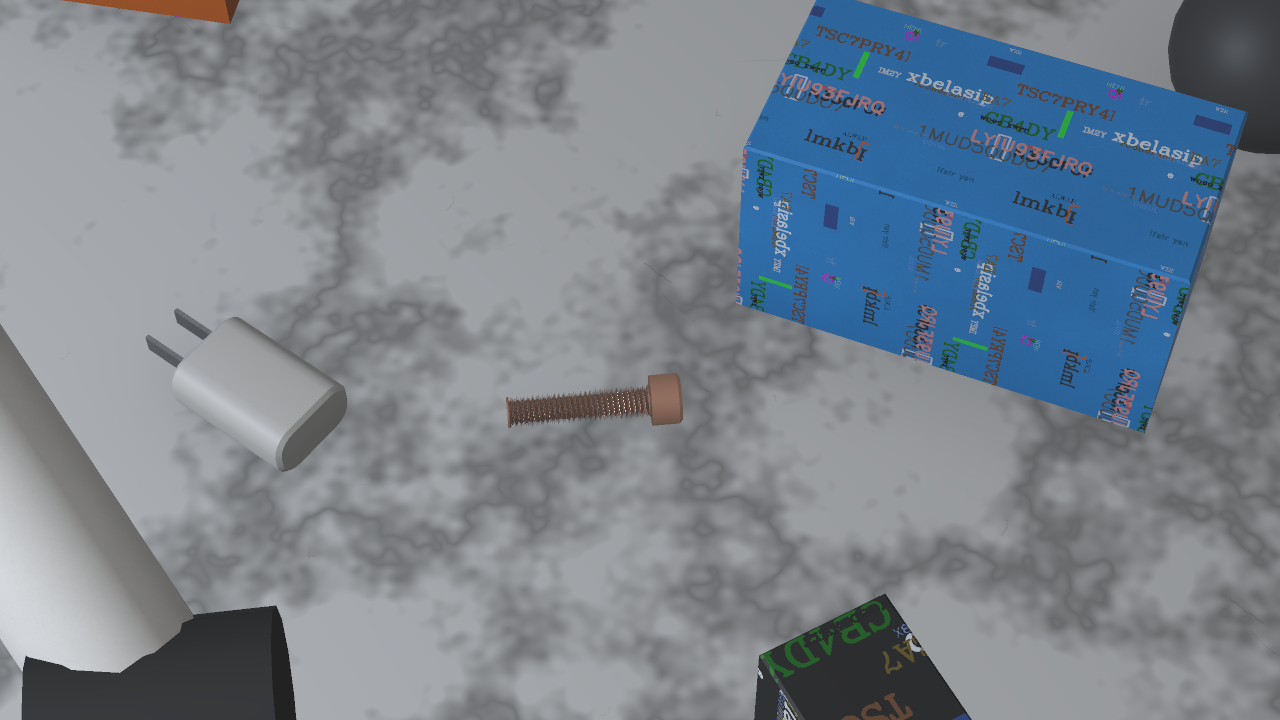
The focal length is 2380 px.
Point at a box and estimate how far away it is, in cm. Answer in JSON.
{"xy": [981, 207], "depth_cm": 67.9}
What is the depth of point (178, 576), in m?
0.700
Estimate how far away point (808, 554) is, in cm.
70.4
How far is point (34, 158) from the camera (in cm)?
79.2
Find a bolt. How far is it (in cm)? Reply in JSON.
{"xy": [648, 401], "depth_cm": 72.2}
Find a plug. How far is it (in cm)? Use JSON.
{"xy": [255, 390], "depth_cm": 71.5}
